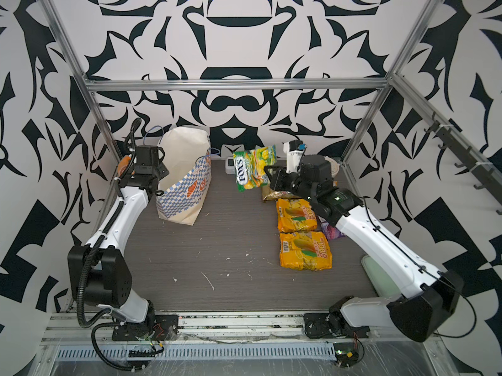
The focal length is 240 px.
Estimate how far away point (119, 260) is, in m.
0.451
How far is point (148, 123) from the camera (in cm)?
112.4
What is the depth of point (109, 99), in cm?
101.4
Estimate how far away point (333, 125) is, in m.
1.133
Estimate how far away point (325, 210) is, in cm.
52.5
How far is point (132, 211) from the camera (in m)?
0.535
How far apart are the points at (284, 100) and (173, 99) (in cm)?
48.2
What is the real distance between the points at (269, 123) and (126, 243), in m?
0.854
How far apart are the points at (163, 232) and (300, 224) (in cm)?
55.2
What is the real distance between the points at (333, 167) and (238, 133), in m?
0.496
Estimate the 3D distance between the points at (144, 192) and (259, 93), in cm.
68.4
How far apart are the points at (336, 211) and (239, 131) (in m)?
0.732
